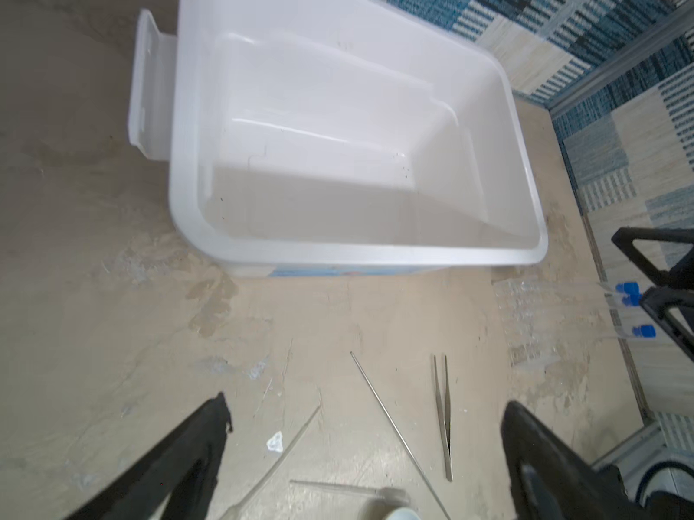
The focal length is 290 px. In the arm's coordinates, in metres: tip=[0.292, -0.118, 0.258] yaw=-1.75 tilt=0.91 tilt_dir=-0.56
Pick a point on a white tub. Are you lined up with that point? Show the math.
White tub: at (342, 145)
Going straight down, the gripper lands at: (257, 384)
Gap right in the picture ≈ 0.080 m
Gap up in the picture ≈ 0.295 m
Picture right, in the arm's axes = (cos(yaw), sin(yaw)) = (cos(-1.75), sin(-1.75)) = (-0.178, -0.984)
Picture up, in the arm's axes = (-sin(yaw), cos(yaw)) = (0.984, -0.178)
Move = gap right × picture right + gap up × picture up = 0.080 × (-0.178, -0.984) + 0.295 × (0.984, -0.178) = (0.276, -0.131) m
Goal = tip + move = (0.292, -0.118) + (0.276, -0.131) = (0.568, -0.249) m
Distance to move = √(0.276² + (-0.131)²) = 0.306 m
Lined up (within 0.02 m)? 0.306 ≥ 0.02, so no
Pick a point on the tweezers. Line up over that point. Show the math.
Tweezers: at (443, 408)
Going straight down, the gripper lands at: (257, 384)
Gap right in the picture ≈ 0.242 m
Gap up in the picture ≈ -0.035 m
Picture right, in the arm's axes = (cos(yaw), sin(yaw)) = (cos(-1.75), sin(-1.75)) = (-0.178, -0.984)
Picture up, in the arm's axes = (-sin(yaw), cos(yaw)) = (0.984, -0.178)
Move = gap right × picture right + gap up × picture up = 0.242 × (-0.178, -0.984) + (-0.035) × (0.984, -0.178) = (-0.078, -0.232) m
Goal = tip + move = (0.292, -0.118) + (-0.078, -0.232) = (0.214, -0.350) m
Distance to move = √((-0.078)² + (-0.232)²) = 0.245 m
Already lined up (within 0.02 m)? 0.245 ≥ 0.02, so no
